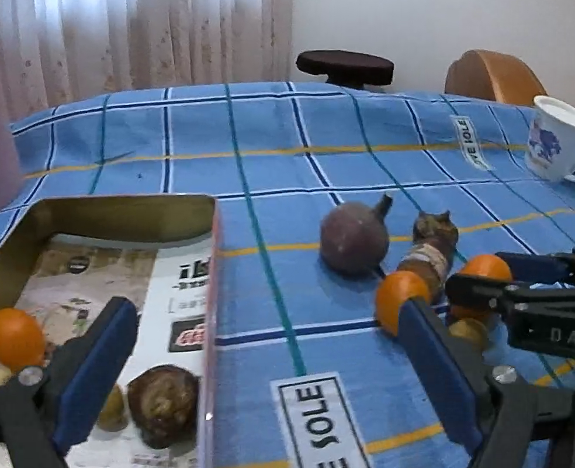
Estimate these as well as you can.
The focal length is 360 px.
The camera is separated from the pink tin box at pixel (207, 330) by 148mm.
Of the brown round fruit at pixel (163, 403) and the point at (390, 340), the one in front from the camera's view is the brown round fruit at pixel (163, 403).
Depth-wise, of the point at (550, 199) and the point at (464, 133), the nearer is the point at (550, 199).
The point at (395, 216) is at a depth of 310mm.
